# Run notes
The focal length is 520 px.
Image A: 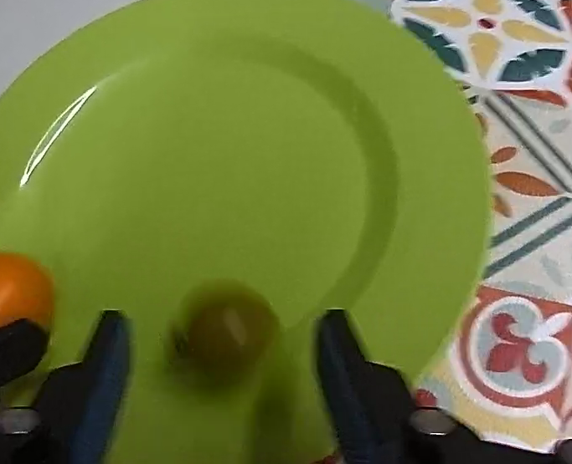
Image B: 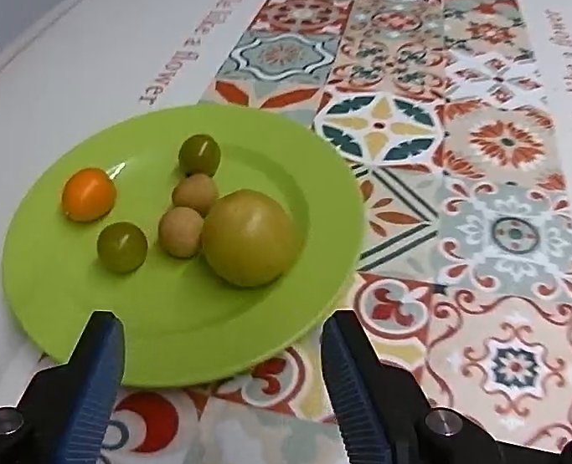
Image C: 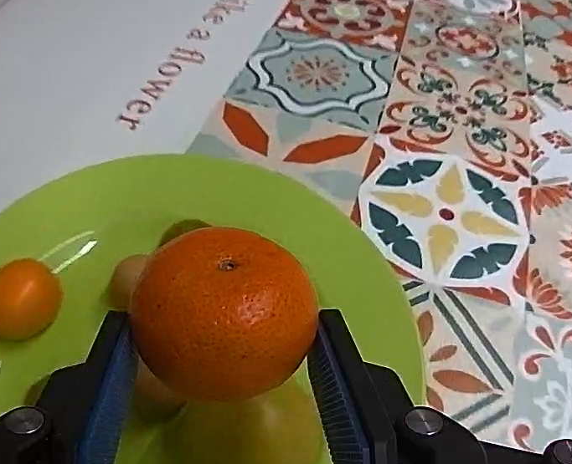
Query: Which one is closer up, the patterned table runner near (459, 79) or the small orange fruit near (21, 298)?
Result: the small orange fruit
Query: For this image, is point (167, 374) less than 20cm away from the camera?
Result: yes
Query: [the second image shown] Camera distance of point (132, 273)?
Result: roughly 29.0cm
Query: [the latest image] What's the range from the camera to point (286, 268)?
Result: roughly 10.6cm
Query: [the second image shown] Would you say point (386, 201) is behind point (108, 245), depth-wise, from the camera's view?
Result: yes
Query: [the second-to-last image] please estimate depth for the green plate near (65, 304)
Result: roughly 26.6cm
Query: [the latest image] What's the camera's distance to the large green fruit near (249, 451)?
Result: roughly 15.2cm
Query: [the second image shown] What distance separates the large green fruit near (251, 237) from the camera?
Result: roughly 25.5cm
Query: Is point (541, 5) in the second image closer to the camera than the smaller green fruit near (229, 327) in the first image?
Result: no
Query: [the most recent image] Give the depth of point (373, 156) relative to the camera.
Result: roughly 29.1cm
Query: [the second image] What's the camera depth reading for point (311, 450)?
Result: roughly 22.3cm
